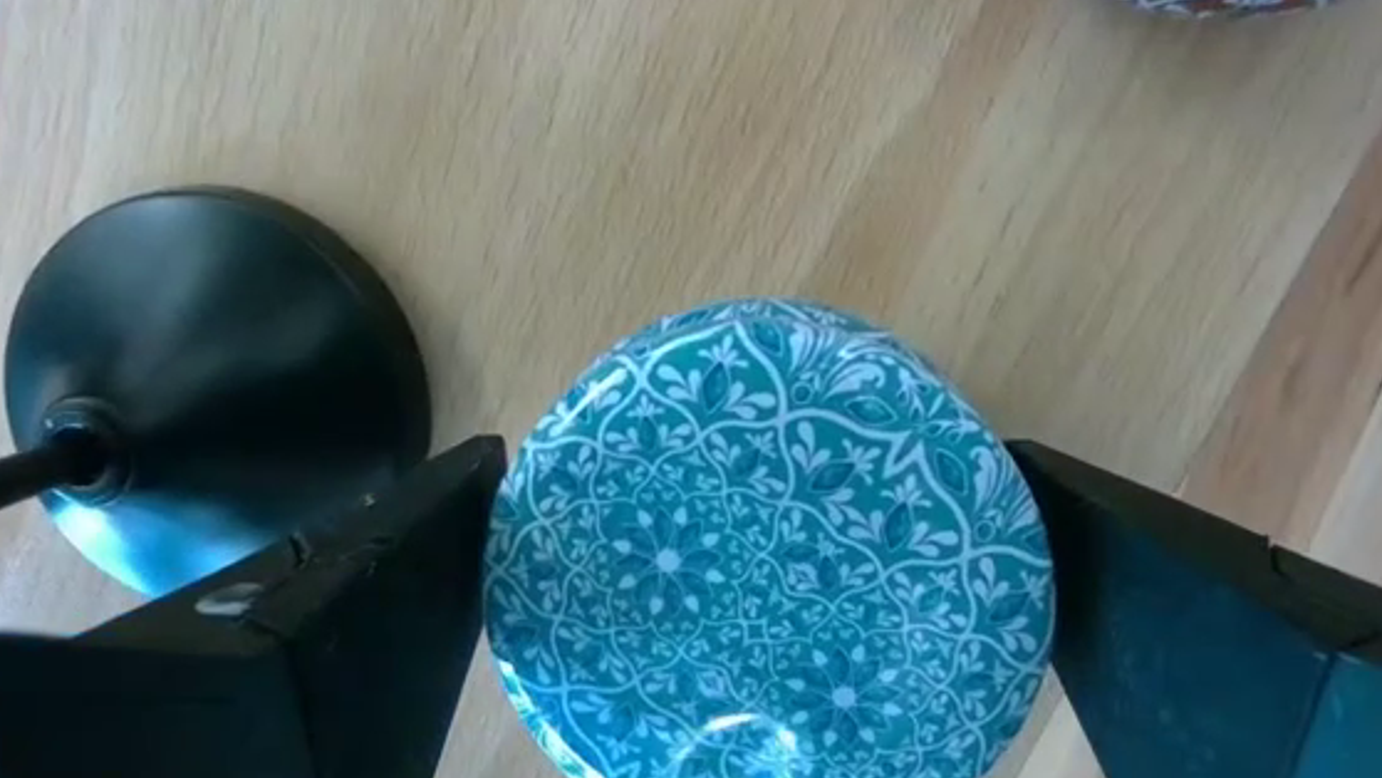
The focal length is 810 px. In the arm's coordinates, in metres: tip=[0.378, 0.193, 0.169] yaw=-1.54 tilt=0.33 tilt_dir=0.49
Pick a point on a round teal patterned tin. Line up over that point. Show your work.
Round teal patterned tin: at (769, 548)
Spot straight below the gripper: (756, 492)
Gap right in the picture ≈ 0.003 m
Gap up in the picture ≈ 0.000 m
Picture right, in the arm's axes = (cos(yaw), sin(yaw)) = (cos(-1.54), sin(-1.54)) = (0.031, -1.000)
Picture up, in the arm's axes = (-sin(yaw), cos(yaw)) = (1.000, 0.031)
Move = gap right × picture right + gap up × picture up = 0.003 × (0.031, -1.000) + 0.000 × (1.000, 0.031) = (0.000, -0.003) m
New position = tip + move = (0.378, 0.193) + (0.000, -0.003) = (0.378, 0.190) m
Distance to move = √(0.000² + (-0.003)²) = 0.003 m
Lined up to begin with (within 0.02 m)? 0.003 < 0.02, so yes
